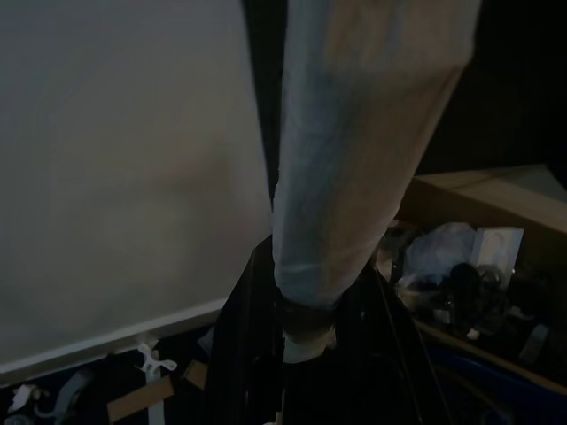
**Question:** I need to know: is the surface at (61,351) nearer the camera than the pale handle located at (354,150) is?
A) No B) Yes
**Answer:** A

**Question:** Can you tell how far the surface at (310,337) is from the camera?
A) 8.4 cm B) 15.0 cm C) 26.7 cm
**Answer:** A

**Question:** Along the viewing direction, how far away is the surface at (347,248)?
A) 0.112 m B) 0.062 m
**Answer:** B

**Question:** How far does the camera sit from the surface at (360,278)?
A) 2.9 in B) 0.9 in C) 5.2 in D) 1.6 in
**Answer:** A

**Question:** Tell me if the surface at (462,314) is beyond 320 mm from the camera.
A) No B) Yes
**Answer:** B

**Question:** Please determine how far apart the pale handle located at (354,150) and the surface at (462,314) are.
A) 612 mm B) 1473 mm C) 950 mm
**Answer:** A

